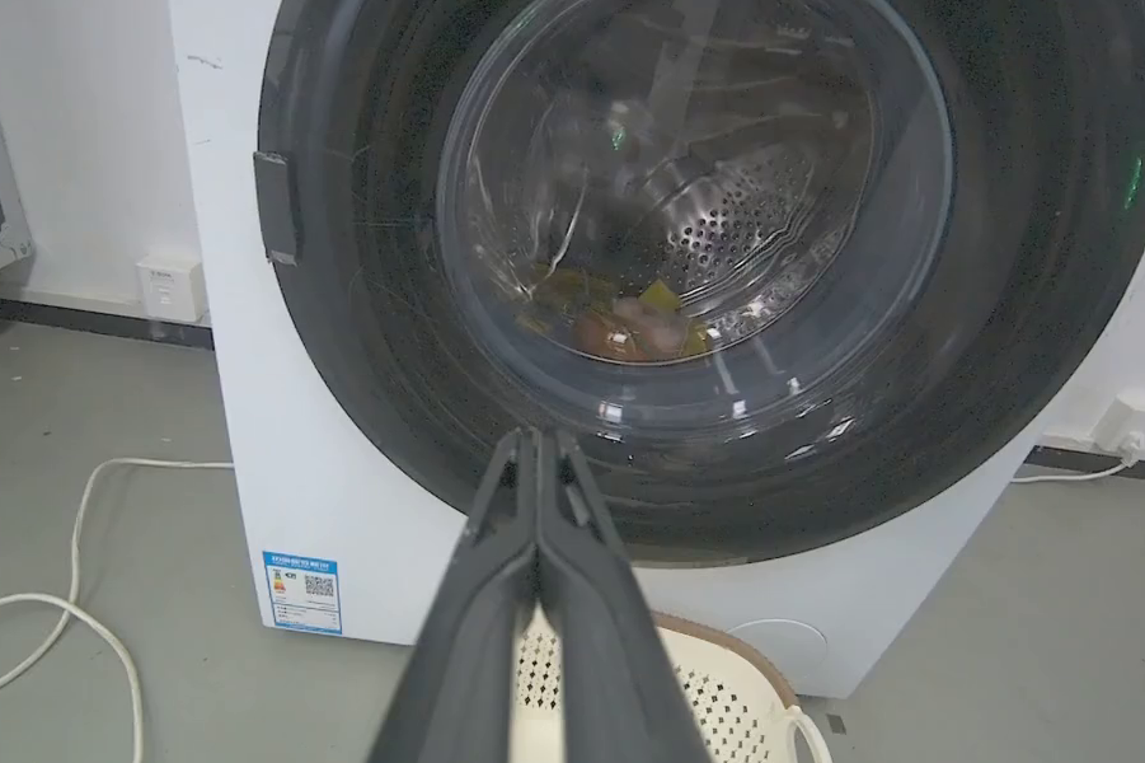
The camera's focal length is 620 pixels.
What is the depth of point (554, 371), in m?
0.48
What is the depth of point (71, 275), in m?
1.04
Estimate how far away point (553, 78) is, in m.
0.37
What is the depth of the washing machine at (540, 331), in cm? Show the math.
Actual span ≈ 56.2 cm
Opposite edges: (214, 331), (1101, 331)
Span in the image = 1101 - 214 = 887 px
Depth = focal length · actual span / span in the image = 620 · 56.2 / 887 = 39.3 cm
